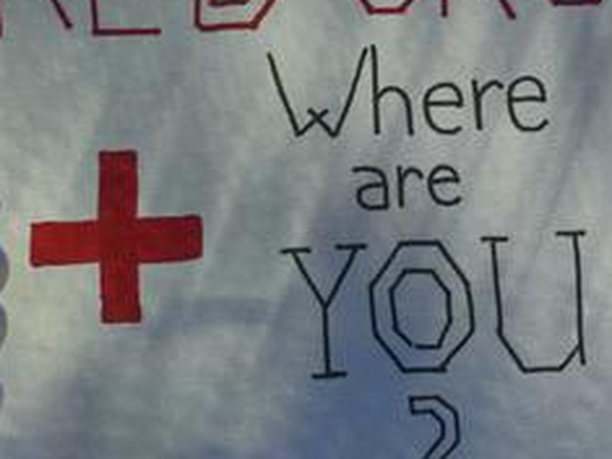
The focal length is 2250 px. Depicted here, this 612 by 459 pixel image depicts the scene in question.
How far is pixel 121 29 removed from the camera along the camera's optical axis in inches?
46.4

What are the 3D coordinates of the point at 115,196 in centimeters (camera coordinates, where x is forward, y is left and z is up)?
(117, 10, 2)

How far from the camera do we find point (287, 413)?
1187mm

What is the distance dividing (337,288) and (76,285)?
0.14m

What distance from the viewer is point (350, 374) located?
47.0 inches

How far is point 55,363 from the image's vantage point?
117 cm

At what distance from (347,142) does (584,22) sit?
0.14 meters

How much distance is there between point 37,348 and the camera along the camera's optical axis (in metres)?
1.17

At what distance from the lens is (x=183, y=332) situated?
118cm

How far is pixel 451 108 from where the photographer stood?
3.90 ft

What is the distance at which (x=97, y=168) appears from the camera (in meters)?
1.18

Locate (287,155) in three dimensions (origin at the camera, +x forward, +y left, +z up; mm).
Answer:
(1185, 10, 39)

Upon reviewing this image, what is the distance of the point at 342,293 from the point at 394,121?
9 centimetres

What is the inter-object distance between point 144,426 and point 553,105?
273 mm

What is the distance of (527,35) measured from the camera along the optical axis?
1.19 m

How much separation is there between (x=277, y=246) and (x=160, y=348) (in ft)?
0.26

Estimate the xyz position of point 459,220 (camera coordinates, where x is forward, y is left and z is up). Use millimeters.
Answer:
(1193, -82, 5)
